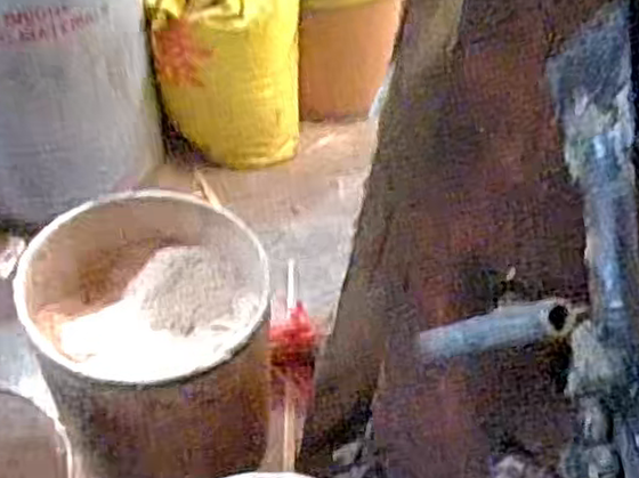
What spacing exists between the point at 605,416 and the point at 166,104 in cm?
143.2

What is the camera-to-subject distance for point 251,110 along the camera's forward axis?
1.60 meters

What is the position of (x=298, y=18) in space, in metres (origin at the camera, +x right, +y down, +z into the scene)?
(-0.042, -0.447, 1.597)

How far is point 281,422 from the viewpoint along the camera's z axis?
4.361 feet

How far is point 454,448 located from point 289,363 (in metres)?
0.51

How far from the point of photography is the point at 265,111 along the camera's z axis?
1610mm

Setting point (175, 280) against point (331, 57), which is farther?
point (331, 57)

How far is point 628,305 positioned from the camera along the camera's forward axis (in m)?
0.37

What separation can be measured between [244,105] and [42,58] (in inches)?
15.83

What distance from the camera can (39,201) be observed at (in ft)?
5.04

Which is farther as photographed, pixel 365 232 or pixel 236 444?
pixel 236 444

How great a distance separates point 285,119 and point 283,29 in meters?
0.20

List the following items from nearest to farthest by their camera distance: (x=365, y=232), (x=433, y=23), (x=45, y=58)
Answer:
(x=433, y=23) < (x=365, y=232) < (x=45, y=58)

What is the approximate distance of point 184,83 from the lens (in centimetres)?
158.6

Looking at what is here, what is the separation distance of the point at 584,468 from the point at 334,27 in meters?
1.45

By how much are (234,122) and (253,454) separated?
0.71 m

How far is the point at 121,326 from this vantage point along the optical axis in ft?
3.80

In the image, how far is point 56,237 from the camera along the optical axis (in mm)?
1126

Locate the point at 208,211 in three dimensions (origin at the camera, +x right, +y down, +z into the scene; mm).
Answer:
(-170, -40, 1180)

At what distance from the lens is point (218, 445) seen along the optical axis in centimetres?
109.8

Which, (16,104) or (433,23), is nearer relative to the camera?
(433,23)

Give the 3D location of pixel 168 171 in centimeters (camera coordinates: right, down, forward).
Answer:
(-33.3, -14.6, 171.6)

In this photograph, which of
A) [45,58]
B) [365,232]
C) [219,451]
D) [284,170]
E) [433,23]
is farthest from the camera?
[284,170]
